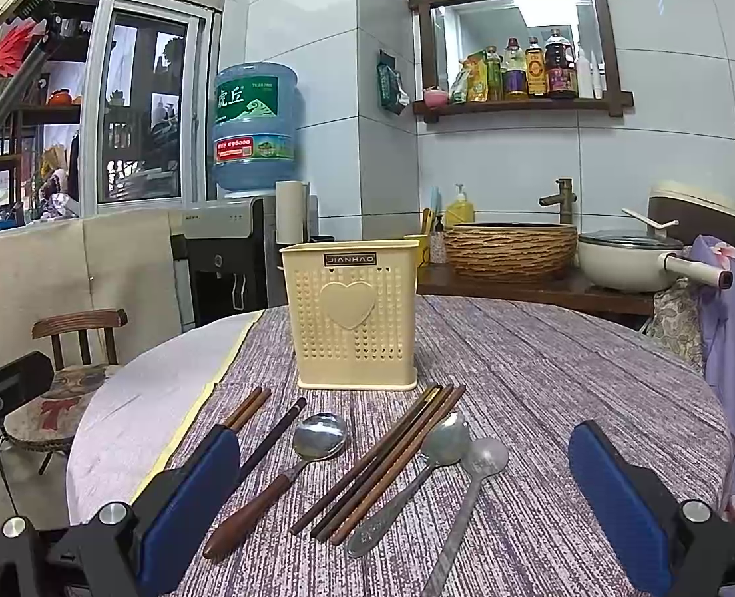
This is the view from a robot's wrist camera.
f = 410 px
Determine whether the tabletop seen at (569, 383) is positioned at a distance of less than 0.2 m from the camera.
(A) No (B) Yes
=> (A) No
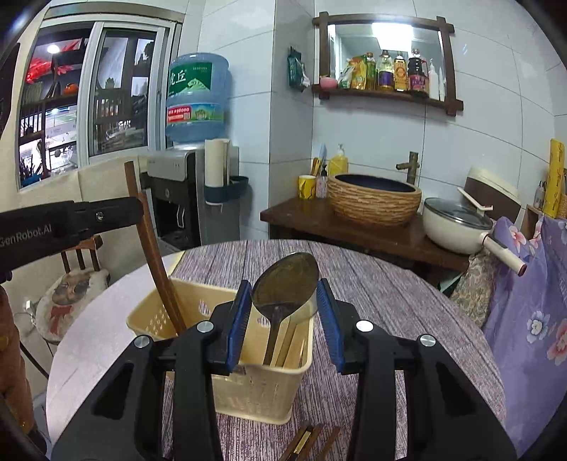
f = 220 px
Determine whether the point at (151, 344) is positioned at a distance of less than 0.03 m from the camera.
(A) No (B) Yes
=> (A) No
